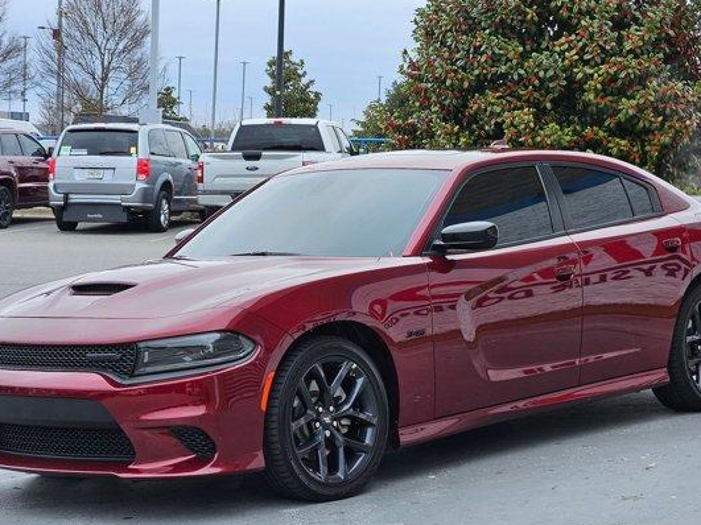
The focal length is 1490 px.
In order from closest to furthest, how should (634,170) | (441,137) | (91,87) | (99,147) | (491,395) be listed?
(491,395) → (634,170) → (441,137) → (99,147) → (91,87)

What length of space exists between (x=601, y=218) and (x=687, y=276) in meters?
0.61

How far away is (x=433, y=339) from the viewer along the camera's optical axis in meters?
6.50

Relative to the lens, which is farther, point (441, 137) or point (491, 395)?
point (441, 137)

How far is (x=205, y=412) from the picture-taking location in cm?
572

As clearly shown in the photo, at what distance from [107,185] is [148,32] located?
39.1m

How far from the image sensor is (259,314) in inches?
232

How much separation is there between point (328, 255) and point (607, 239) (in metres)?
1.63

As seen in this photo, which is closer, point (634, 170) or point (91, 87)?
point (634, 170)

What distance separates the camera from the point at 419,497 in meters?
6.25

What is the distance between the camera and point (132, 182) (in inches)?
961

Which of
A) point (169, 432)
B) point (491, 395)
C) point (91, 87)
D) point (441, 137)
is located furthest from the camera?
point (91, 87)

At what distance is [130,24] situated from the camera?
61996 millimetres

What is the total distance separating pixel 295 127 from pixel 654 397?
49.2 ft

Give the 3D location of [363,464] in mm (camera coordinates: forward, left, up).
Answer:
(6218, -55, -846)

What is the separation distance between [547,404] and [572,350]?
0.30 metres

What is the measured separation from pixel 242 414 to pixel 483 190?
6.53 ft

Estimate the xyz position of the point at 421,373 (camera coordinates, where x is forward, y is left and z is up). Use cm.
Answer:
(646, -31, -48)

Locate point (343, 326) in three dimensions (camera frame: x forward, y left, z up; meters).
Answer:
(6.28, 0.03, -0.27)

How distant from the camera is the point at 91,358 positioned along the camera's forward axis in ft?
18.9

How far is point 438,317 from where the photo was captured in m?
6.53

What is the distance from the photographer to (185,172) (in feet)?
87.1

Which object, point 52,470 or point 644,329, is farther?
point 644,329
